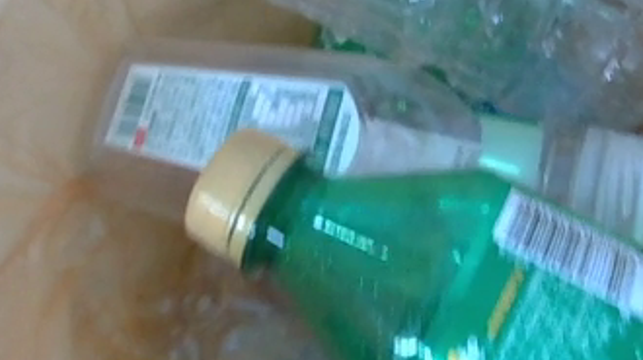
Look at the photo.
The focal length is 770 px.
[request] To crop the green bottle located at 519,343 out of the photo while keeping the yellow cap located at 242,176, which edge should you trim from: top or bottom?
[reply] Bottom
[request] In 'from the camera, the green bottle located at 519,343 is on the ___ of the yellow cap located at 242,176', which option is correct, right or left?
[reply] Right
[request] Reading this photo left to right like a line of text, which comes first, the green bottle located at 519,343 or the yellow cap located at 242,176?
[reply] The yellow cap
